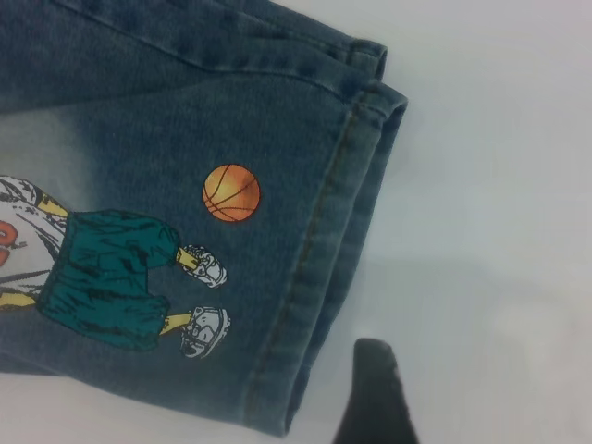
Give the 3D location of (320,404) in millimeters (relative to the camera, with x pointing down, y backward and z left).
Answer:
(89, -283, -15)

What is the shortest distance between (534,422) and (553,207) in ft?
0.37

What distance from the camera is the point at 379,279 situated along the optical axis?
29.5 centimetres

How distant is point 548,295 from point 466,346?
0.172 ft

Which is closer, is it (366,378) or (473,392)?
(366,378)

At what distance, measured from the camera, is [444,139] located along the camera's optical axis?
0.31m

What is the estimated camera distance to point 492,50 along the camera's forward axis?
314mm

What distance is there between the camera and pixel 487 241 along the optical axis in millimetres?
301

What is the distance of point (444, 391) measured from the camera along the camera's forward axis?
0.946 ft

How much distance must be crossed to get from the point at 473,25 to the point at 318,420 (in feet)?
0.75

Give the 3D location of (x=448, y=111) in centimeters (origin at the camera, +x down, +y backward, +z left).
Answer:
(-6.3, -30.9, -8.6)

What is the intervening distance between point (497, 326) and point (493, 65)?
0.14 meters

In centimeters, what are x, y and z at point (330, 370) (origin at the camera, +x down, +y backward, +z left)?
(7.3, -28.7, -2.0)

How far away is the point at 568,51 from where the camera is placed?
317mm

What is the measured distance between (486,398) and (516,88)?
167 mm

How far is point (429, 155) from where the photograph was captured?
305 mm

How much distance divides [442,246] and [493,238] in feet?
0.09

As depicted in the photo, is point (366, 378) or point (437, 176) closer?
point (366, 378)

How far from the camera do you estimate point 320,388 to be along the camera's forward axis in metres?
0.28

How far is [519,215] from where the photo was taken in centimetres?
30.4
